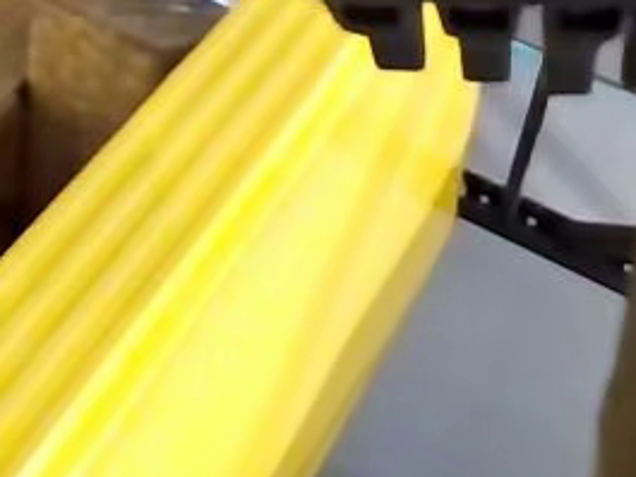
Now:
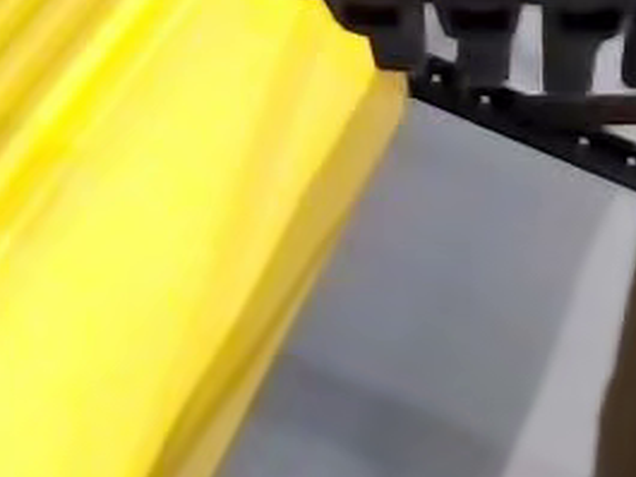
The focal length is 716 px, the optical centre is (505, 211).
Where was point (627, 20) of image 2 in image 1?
on the gripper
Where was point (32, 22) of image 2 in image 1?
[124, 259]
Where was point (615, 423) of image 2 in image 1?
on the gripper
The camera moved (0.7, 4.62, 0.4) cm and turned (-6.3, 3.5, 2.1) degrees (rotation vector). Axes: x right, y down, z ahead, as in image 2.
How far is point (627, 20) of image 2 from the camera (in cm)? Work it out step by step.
In image 1: it moves with the camera, so can't triangulate
Depth ≈ 8.5 cm
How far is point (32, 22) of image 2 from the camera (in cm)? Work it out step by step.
In image 1: (124, 259)
Lens distortion: small
With the camera's turn undone = (124, 259) rotated by (6.3, -3.5, -2.1) degrees = (68, 196)
Parallax in y = 196 - 22 = 174 px
Pixels from centre = 196 - 211 = -15 px
Depth = (focal length * move down - pixels from centre * move ahead) / parallax = (716 * 4.62 - (-15) * 0.4) / 174 = (3307.92 - (-6)) / 174 = 3313.92 / 174 = 19.0 cm
